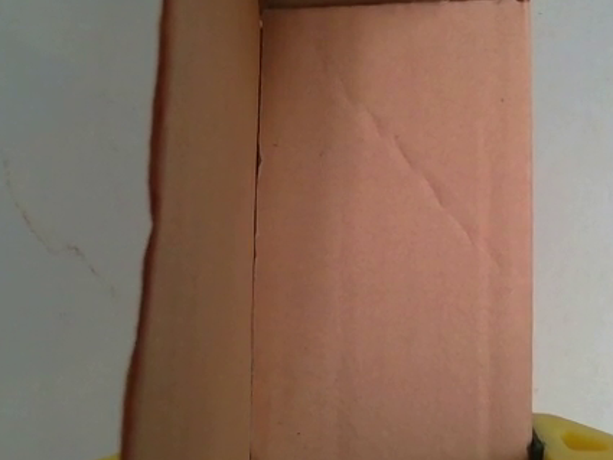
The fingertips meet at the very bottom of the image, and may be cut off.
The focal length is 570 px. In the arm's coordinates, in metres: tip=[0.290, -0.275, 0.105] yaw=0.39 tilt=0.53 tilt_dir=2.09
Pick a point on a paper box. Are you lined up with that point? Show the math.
Paper box: at (390, 294)
Where the gripper would land: (385, 446)
Gap right in the image ≈ 0.003 m
Gap up in the image ≈ 0.025 m
Image right, in the arm's axes = (cos(yaw), sin(yaw)) = (cos(0.39), sin(0.39)) = (0.925, 0.380)
Image up, in the arm's axes = (-sin(yaw), cos(yaw)) = (-0.380, 0.925)
Move = gap right × image right + gap up × image up = 0.003 × (0.925, 0.380) + 0.025 × (-0.380, 0.925) = (-0.007, 0.024) m
Target = tip + move = (0.290, -0.275) + (-0.007, 0.024) = (0.283, -0.251) m
Distance to move = √((-0.007)² + 0.024²) = 0.025 m
Lined up (within 0.02 m)? 0.025 ≥ 0.02, so no
